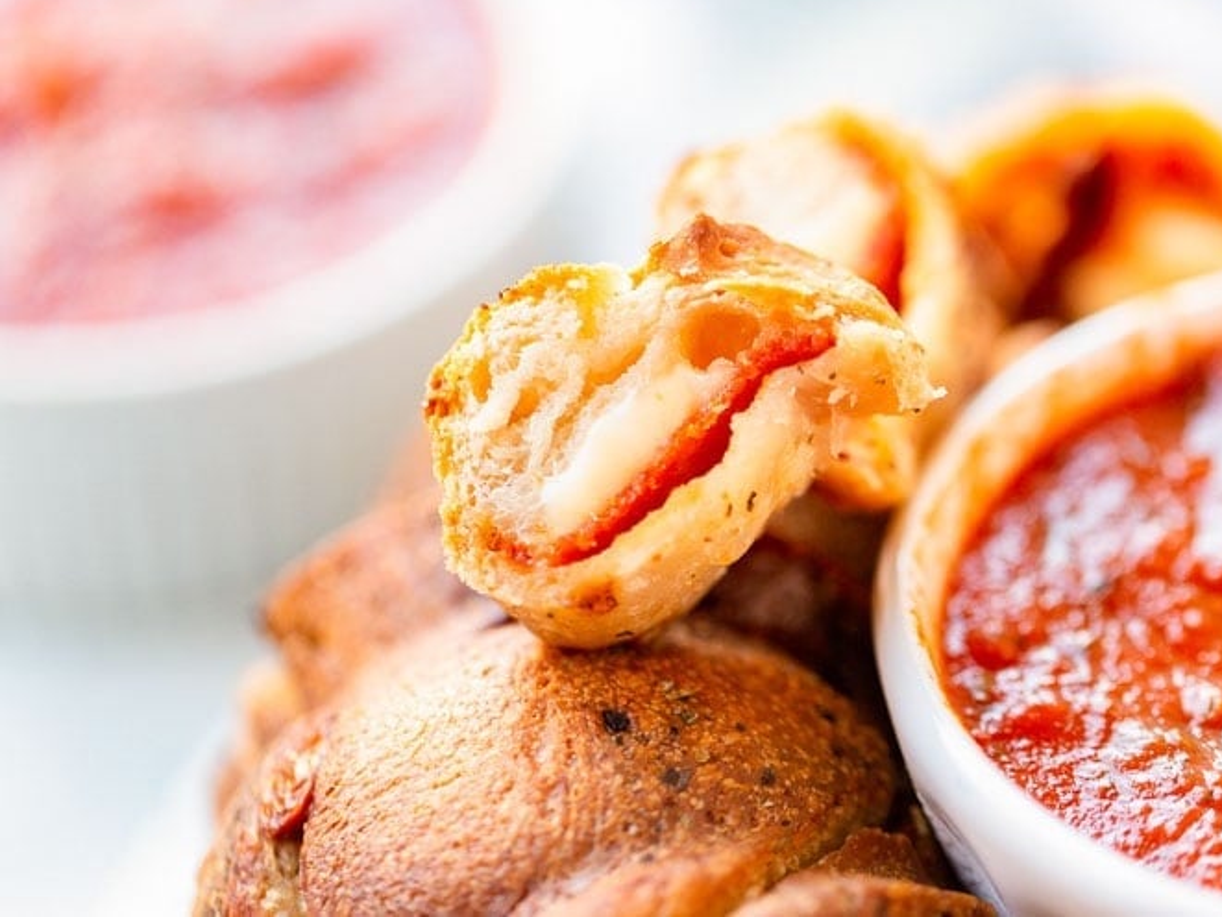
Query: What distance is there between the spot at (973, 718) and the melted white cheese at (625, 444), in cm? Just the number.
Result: 4.5
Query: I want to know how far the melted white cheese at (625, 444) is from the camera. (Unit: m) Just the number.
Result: 0.238
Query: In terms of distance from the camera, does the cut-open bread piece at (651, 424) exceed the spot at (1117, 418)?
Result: No.
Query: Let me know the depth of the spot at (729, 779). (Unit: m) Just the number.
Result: 0.247
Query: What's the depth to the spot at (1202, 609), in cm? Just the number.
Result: 26.3
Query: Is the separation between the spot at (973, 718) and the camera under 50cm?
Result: Yes.
